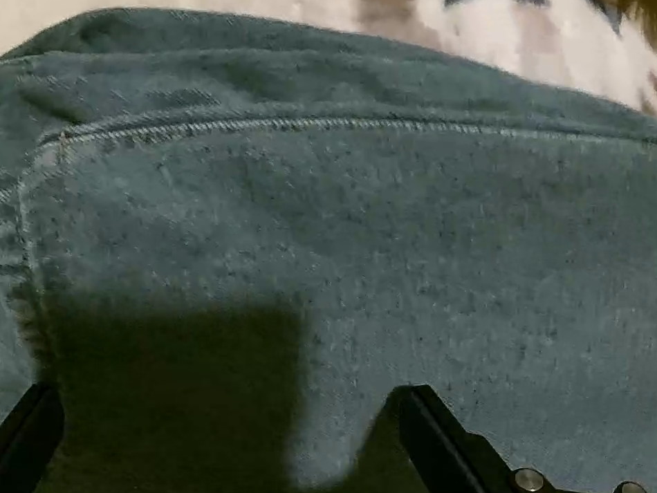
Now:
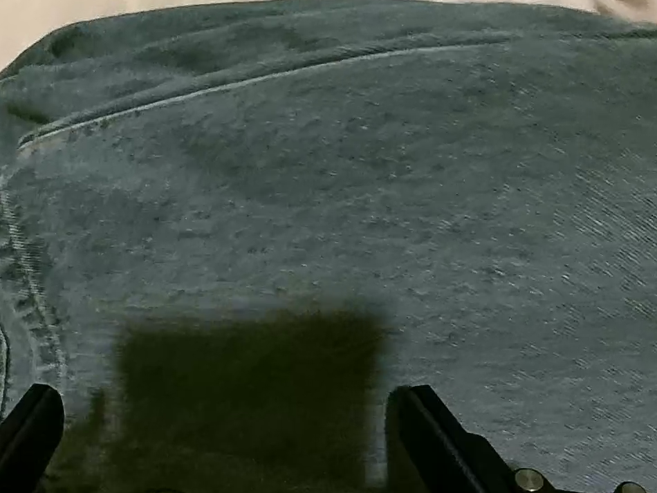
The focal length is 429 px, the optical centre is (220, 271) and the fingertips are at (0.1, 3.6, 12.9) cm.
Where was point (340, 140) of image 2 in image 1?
[414, 206]
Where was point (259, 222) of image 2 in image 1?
[309, 272]
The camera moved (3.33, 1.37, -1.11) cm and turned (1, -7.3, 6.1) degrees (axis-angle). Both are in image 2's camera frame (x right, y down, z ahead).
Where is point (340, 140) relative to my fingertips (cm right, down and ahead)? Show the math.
In image 1: (414, 206)
Lens distortion: noticeable, but triangulation still works here
Without the rotation = (414, 206) rotated by (-1, 7.3, -6.1) degrees = (475, 185)
Disparity in x = 475 - 340 = 135 px
Pixels from centre = 475 - 220 = 255 px
Depth = (focal length * move right - pixels from centre * move ahead) / disparity = (429 * 3.33 - 255 * (-1.11)) / 135 = (1428.57 - (-283.05)) / 135 = 1711.62 / 135 = 12.7 cm
Right of the camera ~ 3.8 cm
Down from the camera ~ -4.1 cm
Offset = (right, down, depth) - fingertips = (3.8, -4.1, 12.7) - (0.1, 3.6, 12.9) = (3.7, -7.7, -0.2) cm
If I closed now, would that point be between the fingertips? no
